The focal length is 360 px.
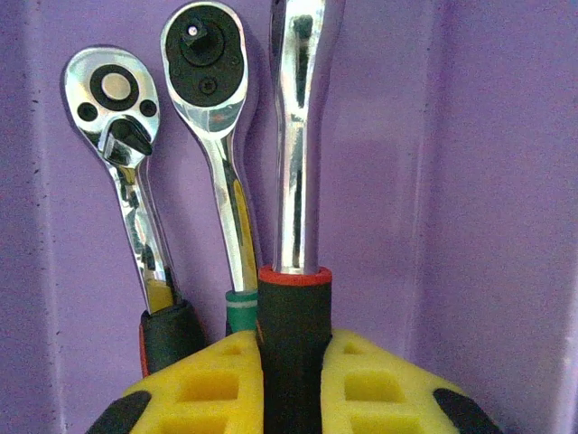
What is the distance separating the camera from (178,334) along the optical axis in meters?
0.12

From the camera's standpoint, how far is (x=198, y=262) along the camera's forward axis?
12.5 centimetres

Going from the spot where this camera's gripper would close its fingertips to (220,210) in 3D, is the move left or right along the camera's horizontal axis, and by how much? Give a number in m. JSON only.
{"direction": "left", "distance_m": 0.022}

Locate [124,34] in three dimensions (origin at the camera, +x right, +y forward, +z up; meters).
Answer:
(-0.055, 0.120, 0.063)

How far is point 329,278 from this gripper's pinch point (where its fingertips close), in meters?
0.03

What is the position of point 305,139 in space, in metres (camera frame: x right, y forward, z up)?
(0.005, 0.078, 0.017)

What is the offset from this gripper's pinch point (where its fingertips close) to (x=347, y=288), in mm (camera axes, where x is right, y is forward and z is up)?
(20, 30, 11)

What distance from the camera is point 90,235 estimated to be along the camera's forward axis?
0.438 ft

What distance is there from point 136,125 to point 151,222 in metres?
0.03

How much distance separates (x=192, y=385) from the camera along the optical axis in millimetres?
68

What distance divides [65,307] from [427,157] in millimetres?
146

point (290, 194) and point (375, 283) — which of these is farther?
point (375, 283)

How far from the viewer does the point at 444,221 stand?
4.30 inches

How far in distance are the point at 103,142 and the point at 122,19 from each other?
0.152 feet

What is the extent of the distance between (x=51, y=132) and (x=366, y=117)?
0.11 metres

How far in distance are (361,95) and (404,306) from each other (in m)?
0.07

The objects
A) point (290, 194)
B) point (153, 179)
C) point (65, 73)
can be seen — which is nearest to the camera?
point (290, 194)

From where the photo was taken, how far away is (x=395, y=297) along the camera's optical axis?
0.12 metres

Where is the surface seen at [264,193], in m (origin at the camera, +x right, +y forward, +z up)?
(-0.007, 0.120, 0.009)

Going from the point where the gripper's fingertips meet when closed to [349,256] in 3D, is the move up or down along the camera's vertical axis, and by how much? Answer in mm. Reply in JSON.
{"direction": "up", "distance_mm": 22}

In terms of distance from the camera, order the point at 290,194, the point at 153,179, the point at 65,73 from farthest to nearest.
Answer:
the point at 153,179, the point at 65,73, the point at 290,194

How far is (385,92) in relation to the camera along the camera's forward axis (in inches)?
4.41

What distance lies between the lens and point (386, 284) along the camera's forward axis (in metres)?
0.12

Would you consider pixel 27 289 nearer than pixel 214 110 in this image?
No

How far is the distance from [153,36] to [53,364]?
0.13m

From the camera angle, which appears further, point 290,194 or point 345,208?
point 345,208

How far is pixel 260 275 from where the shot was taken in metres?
0.08
